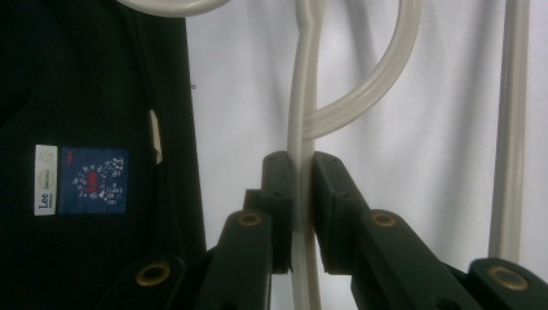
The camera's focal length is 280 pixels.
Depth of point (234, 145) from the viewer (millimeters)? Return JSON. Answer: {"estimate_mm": 169}
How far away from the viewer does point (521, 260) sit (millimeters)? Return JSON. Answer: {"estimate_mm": 124}
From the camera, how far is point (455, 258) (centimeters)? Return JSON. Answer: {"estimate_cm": 14.0}
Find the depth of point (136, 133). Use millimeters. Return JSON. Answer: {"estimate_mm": 232}
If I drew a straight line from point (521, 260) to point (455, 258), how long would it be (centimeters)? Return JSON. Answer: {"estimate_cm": 2.5}
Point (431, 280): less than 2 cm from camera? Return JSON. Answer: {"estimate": false}
